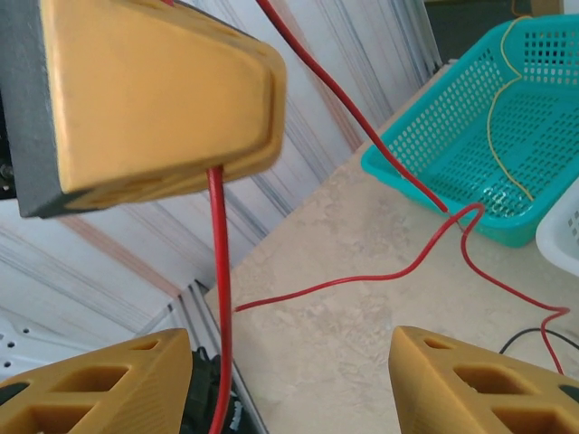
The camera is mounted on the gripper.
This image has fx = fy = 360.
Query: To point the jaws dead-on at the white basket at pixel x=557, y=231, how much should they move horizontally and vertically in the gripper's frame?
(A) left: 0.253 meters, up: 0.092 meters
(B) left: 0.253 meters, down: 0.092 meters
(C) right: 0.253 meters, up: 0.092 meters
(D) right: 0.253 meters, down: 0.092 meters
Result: D
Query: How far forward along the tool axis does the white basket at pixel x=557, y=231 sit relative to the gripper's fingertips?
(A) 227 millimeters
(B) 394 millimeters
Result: A
